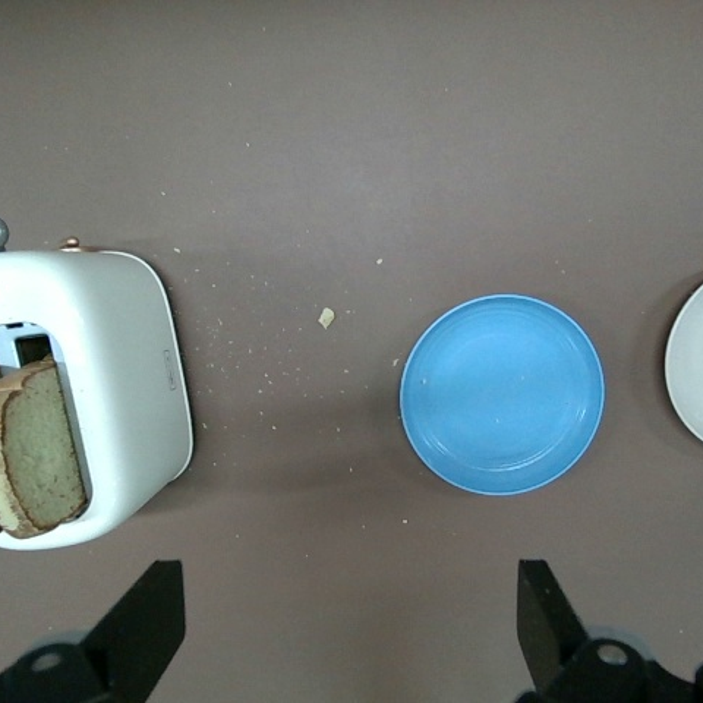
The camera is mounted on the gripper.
How far should the hand move laterally to line up with the slice located at (27,467)? Tell me briefly.
Roughly 223 mm left.
Give the up/down error between the gripper's forward axis and the toaster, measured in the wrist camera view. Tell me briefly.
Should be 77 mm up.
Is the blue plate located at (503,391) located at the right of the gripper, in this picture? True or false?
true
Would a move to the left bring the gripper in line with the toaster? True or false?
true
How far to go forward till I'm level with the blue plate? Tell me briefly.
Approx. 402 mm.
How far in front of the tool tip does the toaster sit along the tool axis, ignoring sideways offset? Tell me briefly.
Estimated 249 mm.
How far ahead, along the approach direction, is the slice located at (27,467) from the gripper fingers? Tell me briefly.
Around 196 mm forward.
